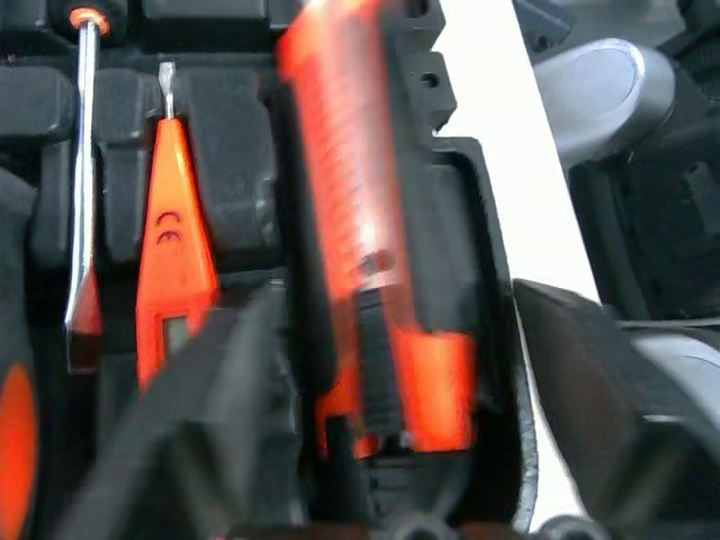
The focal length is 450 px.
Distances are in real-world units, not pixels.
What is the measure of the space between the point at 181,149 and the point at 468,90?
0.095 meters

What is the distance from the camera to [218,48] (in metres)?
0.129

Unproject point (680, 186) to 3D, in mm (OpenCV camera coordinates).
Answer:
(218, -58, 299)

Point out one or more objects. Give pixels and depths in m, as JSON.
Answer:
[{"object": "orange-black utility knife", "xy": [360, 225], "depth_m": 0.099}, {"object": "slim orange tester screwdriver", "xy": [170, 271], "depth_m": 0.093}]

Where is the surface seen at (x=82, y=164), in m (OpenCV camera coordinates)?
(-0.064, -0.025, 0.102)

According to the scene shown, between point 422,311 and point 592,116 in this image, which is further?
point 592,116

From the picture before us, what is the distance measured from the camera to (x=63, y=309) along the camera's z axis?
0.097m

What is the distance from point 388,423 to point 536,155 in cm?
10.3

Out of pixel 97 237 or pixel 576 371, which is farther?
pixel 97 237

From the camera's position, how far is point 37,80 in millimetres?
102

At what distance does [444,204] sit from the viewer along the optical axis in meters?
0.111

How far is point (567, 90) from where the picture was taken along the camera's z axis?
342 mm

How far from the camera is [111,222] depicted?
9.8 cm

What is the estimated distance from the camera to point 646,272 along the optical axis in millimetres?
327

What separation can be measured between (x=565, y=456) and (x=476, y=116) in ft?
0.348

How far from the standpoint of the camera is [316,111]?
109mm

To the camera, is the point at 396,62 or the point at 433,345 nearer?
the point at 433,345

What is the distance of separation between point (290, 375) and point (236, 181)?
0.046 metres
